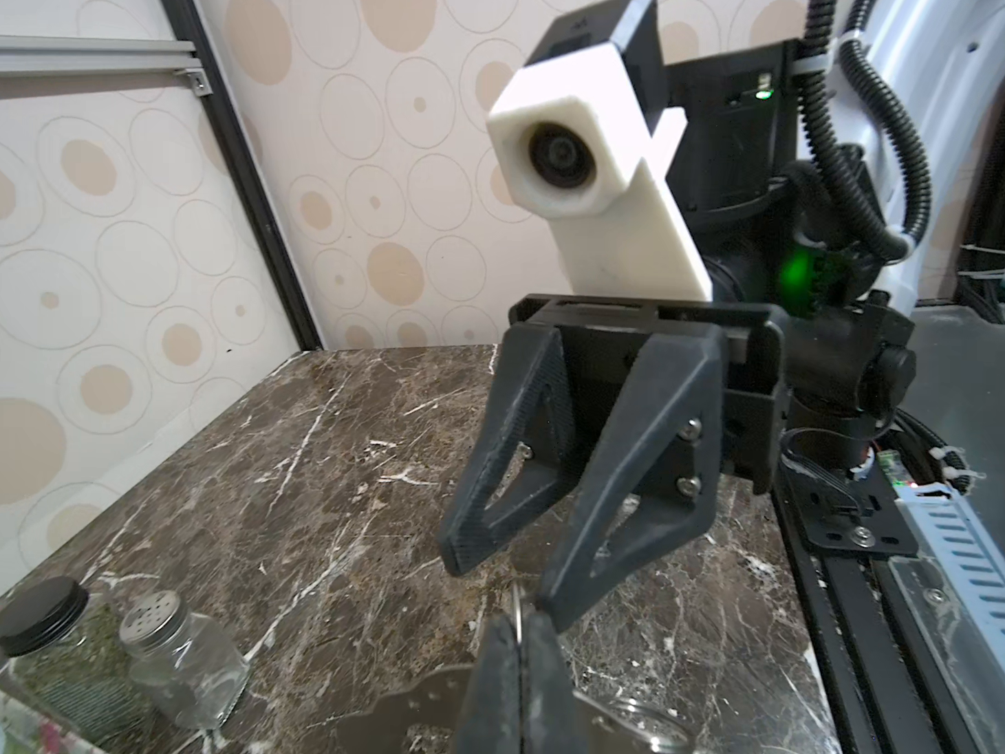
Estimate how far from the lens the jar at (188, 665) is.
1) 88 cm
2) 29 cm
3) 51 cm

2)

